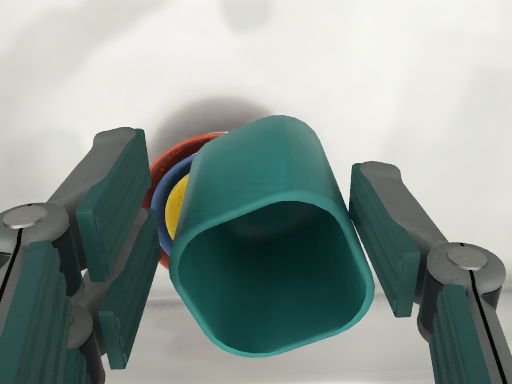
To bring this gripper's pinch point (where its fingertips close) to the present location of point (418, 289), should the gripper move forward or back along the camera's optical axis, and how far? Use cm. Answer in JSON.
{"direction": "back", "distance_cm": 2.1}

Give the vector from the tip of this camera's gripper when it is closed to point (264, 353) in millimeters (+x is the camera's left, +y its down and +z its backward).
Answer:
(-4, 44, -21)

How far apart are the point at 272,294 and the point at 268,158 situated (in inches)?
2.19

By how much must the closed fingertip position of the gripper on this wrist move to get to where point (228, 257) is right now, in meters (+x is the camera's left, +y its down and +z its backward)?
(0.010, 0.018, -0.060)

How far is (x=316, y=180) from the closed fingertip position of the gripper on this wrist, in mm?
22

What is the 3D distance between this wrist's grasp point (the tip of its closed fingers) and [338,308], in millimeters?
47

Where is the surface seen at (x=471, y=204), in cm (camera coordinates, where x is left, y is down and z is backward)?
(-20.8, 1.2, -46.4)

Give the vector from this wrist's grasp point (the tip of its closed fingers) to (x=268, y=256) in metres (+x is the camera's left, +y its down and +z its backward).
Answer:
(-0.006, 0.019, -0.067)

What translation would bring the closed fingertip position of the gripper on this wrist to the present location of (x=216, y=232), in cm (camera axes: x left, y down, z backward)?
(1.5, 0.8, -6.2)

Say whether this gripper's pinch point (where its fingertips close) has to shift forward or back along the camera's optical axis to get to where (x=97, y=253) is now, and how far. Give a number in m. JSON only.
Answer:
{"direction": "back", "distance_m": 0.033}

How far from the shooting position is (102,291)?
11.4 cm

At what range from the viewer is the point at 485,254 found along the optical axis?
0.324 ft

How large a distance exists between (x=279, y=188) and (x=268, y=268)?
7.0 cm

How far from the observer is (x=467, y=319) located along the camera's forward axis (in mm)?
83

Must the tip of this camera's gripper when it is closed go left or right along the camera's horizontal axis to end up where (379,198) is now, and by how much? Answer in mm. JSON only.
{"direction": "right", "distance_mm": 32}

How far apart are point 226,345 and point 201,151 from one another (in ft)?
0.239

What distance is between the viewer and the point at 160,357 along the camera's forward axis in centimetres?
43.6

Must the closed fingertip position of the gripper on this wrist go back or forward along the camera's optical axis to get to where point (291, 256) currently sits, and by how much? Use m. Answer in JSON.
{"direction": "forward", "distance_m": 0.060}

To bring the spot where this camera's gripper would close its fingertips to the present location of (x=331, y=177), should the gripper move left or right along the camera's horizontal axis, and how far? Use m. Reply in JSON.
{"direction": "right", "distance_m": 0.024}

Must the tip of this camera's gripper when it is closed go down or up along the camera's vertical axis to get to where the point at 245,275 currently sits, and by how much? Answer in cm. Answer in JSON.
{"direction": "down", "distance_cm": 2.5}
